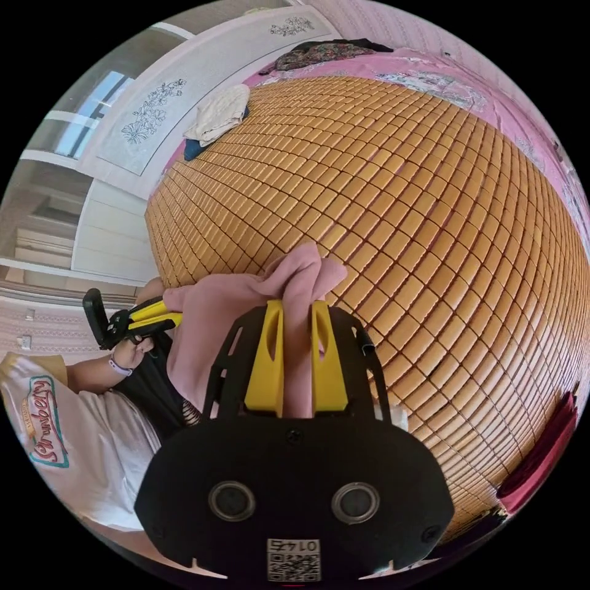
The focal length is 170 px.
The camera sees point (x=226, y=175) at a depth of 12.6 in.
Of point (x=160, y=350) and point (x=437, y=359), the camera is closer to point (x=437, y=359).
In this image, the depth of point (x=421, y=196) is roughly 6.7 in.
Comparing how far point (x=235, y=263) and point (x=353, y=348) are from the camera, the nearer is point (x=353, y=348).
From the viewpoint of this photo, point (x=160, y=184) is 21.8 in away.
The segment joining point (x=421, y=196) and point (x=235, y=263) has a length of 12.0 in.
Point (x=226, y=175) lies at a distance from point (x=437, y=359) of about 20.3 in.
